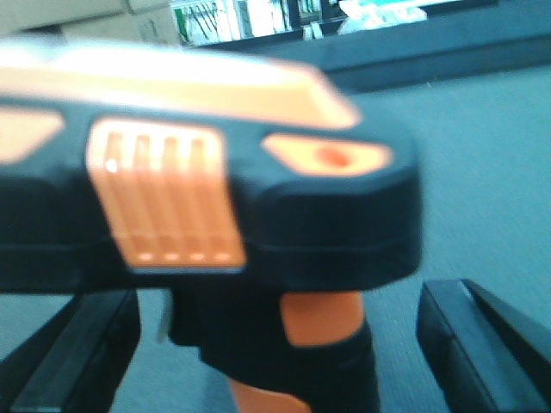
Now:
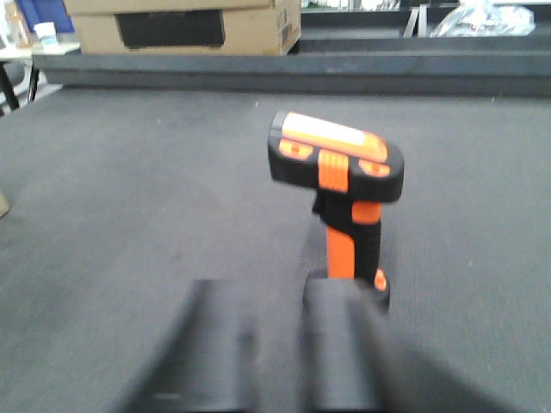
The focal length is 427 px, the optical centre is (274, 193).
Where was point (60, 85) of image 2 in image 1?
out of view
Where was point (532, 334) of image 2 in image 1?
out of view
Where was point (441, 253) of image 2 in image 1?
hidden
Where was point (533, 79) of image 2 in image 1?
[471, 52]
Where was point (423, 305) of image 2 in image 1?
out of view
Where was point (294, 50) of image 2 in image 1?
hidden
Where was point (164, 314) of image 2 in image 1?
out of view
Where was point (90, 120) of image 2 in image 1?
out of view
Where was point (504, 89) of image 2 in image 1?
[440, 71]
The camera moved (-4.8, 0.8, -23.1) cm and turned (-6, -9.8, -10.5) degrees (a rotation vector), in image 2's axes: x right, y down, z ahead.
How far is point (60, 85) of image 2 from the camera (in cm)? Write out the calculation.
Match in image 1: out of view, so can't triangulate
Estimated depth ≈ 108.4 cm
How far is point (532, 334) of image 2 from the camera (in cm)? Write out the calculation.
Match in image 1: out of view, so can't triangulate
Estimated depth ≈ 35.6 cm
